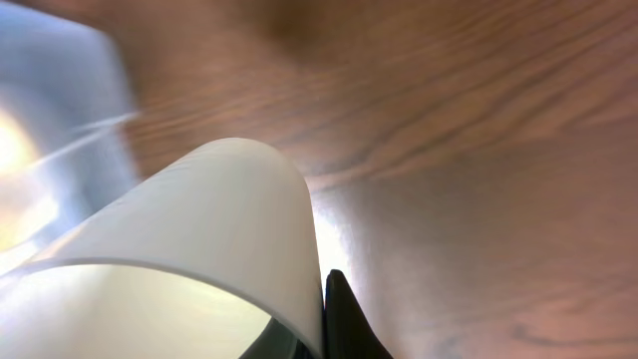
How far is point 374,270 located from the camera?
11.30 inches

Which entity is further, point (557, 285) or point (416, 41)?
point (557, 285)

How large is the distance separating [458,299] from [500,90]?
0.186 metres

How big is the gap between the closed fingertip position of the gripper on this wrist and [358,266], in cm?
20.0

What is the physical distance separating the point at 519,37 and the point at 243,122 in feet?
0.661

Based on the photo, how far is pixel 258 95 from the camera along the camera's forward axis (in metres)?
0.237

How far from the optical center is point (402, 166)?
252 millimetres

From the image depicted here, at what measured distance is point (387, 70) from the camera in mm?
227

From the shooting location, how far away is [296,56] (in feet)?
0.743

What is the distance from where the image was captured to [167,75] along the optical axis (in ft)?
0.768

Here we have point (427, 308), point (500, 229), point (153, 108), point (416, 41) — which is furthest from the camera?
point (427, 308)

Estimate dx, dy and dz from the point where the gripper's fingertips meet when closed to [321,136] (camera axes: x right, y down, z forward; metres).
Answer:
(0.004, -0.067, 0.151)

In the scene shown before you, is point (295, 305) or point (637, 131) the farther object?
point (637, 131)

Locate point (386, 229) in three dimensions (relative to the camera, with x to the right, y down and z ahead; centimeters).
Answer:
(5.9, 4.3, 27.2)

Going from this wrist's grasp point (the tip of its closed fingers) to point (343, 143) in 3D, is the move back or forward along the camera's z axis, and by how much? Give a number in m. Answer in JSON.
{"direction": "forward", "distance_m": 0.152}

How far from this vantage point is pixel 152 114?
9.63 inches

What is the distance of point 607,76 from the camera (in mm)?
223

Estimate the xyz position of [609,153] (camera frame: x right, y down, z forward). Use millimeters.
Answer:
(222, -19, 242)

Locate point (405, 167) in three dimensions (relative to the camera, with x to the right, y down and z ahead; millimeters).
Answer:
(69, -9, 252)

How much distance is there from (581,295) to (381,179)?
217 mm

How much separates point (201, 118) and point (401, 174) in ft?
0.523

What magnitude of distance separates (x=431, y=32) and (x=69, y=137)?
0.273 metres

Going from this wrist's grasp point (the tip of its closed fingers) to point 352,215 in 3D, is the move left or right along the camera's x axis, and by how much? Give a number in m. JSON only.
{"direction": "right", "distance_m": 0.030}

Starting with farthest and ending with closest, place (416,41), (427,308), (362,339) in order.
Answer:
(427,308) → (416,41) → (362,339)

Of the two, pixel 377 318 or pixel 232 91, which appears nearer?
pixel 232 91

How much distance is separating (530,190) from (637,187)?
8.1cm

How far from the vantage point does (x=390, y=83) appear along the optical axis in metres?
0.230
